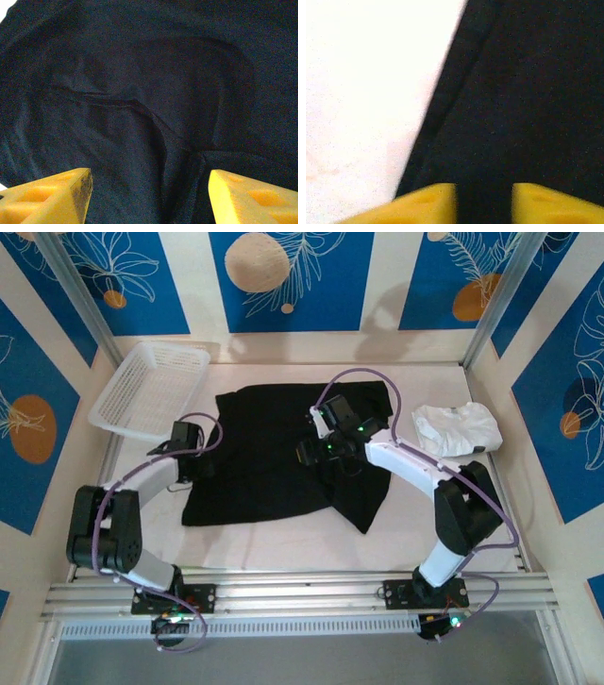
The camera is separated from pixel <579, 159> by 12.1 centimetres.
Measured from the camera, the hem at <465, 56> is 12.0 centimetres away.
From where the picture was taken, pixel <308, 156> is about 12.3 centimetres away.
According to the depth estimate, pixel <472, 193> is 12.1 centimetres from the camera.
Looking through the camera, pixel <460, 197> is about 12.1 centimetres away.
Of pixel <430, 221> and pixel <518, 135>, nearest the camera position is pixel <430, 221>.
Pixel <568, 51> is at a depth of 11.7 centimetres.
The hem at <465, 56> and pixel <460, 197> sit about 5.9 centimetres from each other.
